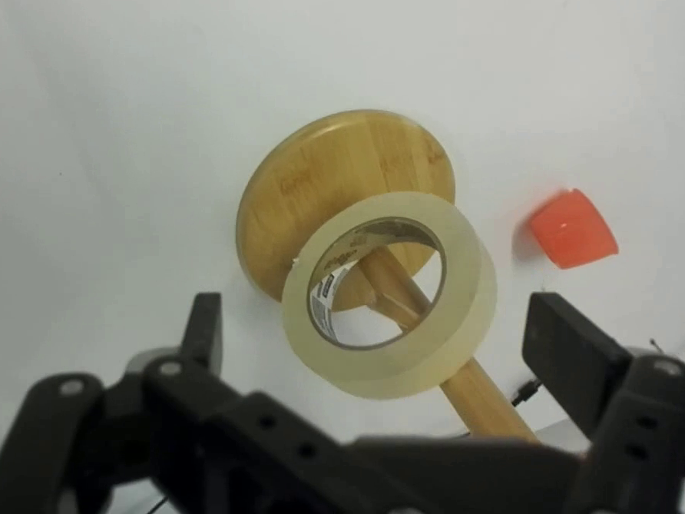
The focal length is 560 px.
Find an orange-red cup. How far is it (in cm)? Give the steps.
Position in the image: (570, 230)
Edges: (547, 200), (593, 261)
Apparent size = √((593 - 547)² + (261 - 200)²) = 76 px
Real size ≈ 5.7 cm
Distance from the camera = focal length · real size / apparent size = 560 · 5.7 / 76 = 42.0 cm
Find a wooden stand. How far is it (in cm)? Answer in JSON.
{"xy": [352, 157], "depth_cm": 37.1}
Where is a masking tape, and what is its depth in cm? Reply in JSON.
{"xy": [384, 365], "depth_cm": 27.1}
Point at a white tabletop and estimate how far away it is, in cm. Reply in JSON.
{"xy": [22, 152], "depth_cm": 32.8}
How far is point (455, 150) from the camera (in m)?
0.404
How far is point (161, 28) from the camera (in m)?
0.310
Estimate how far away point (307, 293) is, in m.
0.328
